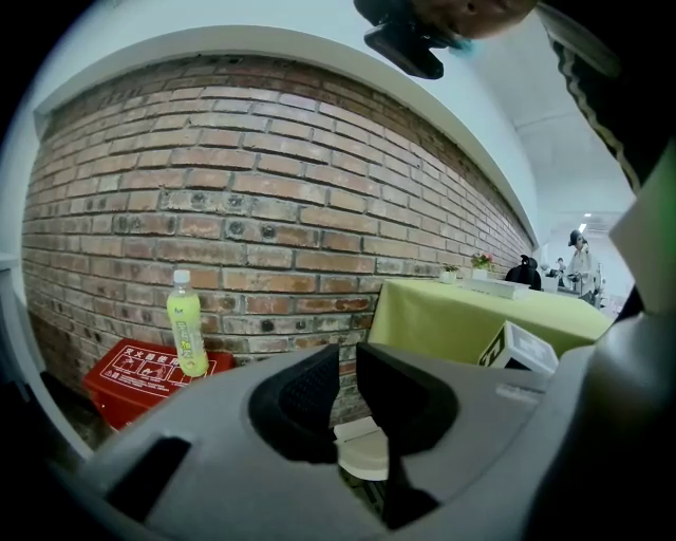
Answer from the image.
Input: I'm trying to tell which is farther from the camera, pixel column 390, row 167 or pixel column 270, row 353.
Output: pixel column 390, row 167
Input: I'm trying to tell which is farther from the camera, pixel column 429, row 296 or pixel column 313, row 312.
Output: pixel column 313, row 312
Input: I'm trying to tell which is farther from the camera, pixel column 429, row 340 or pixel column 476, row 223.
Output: pixel column 476, row 223
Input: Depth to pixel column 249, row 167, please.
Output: ~32.0 cm
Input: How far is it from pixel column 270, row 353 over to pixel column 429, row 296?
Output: ~42.9 cm
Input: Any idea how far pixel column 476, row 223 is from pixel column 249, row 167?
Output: ~106.7 cm
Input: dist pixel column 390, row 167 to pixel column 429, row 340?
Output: ~52.4 cm
